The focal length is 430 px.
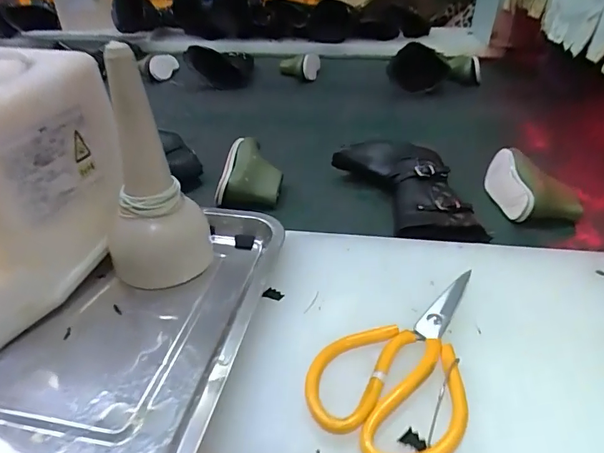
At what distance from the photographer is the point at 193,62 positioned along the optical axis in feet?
2.99

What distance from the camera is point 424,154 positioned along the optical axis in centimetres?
61.0

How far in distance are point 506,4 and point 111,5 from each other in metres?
0.99

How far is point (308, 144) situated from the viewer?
82.0 cm

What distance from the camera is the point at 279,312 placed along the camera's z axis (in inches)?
14.33

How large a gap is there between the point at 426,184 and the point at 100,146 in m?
0.38

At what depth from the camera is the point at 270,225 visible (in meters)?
0.43

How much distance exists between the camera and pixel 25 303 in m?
0.33

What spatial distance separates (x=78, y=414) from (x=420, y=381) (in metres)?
0.23

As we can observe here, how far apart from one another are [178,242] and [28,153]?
0.430ft

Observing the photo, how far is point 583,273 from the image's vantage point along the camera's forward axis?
1.284 ft

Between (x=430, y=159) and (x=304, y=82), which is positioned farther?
(x=304, y=82)

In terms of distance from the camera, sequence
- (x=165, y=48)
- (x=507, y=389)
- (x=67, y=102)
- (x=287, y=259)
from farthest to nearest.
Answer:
1. (x=165, y=48)
2. (x=287, y=259)
3. (x=67, y=102)
4. (x=507, y=389)

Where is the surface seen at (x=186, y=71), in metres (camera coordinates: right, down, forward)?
(-0.253, -0.339, 0.952)

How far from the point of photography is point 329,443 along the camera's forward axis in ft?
0.87

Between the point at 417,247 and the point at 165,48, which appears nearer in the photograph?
the point at 417,247

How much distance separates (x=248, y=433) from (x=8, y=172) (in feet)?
0.78

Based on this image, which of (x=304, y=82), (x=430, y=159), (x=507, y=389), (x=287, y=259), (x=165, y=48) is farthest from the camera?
(x=165, y=48)

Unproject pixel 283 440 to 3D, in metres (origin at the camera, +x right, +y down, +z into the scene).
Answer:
(-0.011, 0.134, 0.271)

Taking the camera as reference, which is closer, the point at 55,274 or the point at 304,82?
the point at 55,274

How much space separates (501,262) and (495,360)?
112 mm

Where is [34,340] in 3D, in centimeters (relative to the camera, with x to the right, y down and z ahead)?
(-20.6, 8.8, 33.5)

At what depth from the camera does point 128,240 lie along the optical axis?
0.38 m
